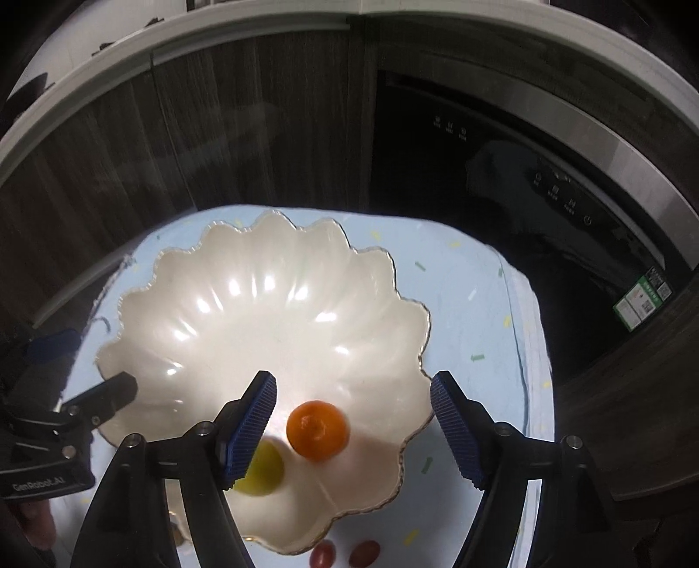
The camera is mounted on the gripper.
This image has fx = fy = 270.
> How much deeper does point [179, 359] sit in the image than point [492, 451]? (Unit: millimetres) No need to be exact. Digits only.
160
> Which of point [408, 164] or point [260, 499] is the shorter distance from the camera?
point [260, 499]
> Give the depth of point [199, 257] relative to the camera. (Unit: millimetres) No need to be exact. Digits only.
244
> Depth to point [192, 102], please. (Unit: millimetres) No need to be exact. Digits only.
294
